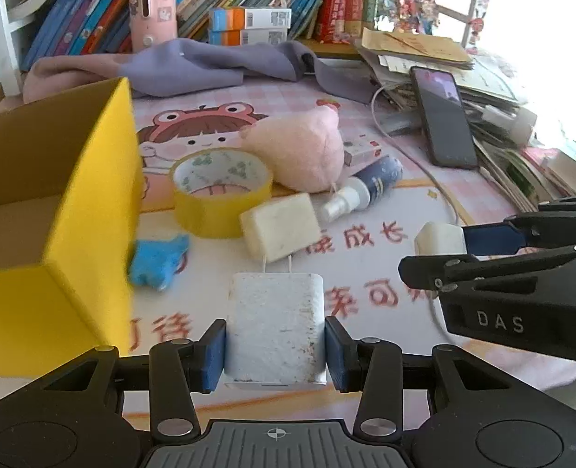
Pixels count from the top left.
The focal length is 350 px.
Input: is the yellow box at (45,219) nearer to camera compared to the purple cloth at (203,66)
(yes/no)
Output: yes
Input: How much distance separates the camera from the large white charger at (275,330) (centimetres)? Use a full sentence.
Output: Seen from the camera, the large white charger at (275,330) lies at a depth of 13.2 cm.
Input: whats closer to the camera the spot at pixel (516,290) or the spot at pixel (122,265)
Use a full sentence.
Output: Of the spot at pixel (516,290) and the spot at pixel (122,265), nearest the camera position is the spot at pixel (516,290).
Input: How much distance separates the camera from the spot at pixel (531,56) (centimetres)? Use a full sentence.
Output: In camera coordinates, the spot at pixel (531,56) has a depth of 89.5 cm.
Input: i need the depth for the spot at pixel (568,154)
In centimetres, please. Use a full sentence.
Output: The spot at pixel (568,154) is at a depth of 29.1 cm.
Input: What's the camera's distance to the spot at pixel (40,235) (centimetres)? Use a full sentence.
Output: From the lens, the spot at pixel (40,235) is about 27.2 cm away.
Input: From this vantage point, how far off is the spot at pixel (73,69) (centimetres)? Use a full sentence.
Output: The range from the camera to the spot at pixel (73,69) is 43.6 cm.
Input: Straight-line distance, the spot at pixel (324,48) to the purple cloth at (203,66) (centimetres)? Use a full sentence.
Output: Taking depth into account, the spot at pixel (324,48) and the purple cloth at (203,66) are 25.6 cm apart.
